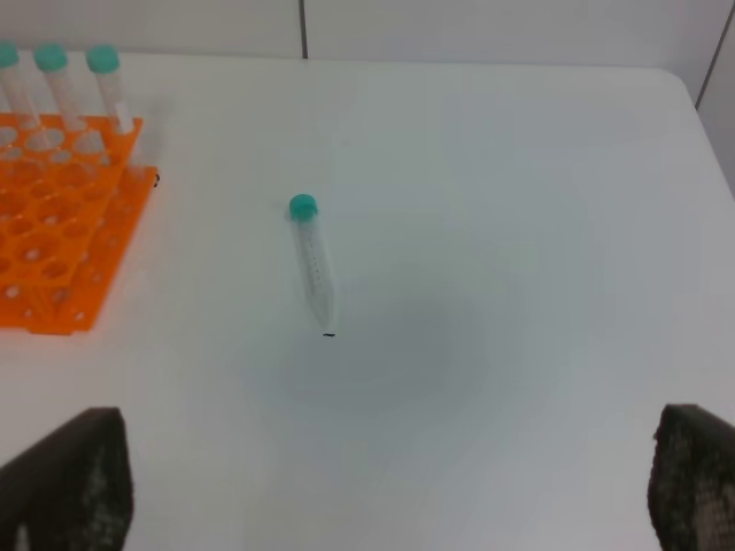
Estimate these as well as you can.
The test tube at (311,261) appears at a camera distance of 20.2 inches.
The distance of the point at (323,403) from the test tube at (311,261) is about 4.7 inches.
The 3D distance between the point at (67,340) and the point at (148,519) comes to 5.6 inches.
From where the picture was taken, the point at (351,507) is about 15.5 inches away.
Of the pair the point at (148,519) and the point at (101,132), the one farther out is the point at (101,132).
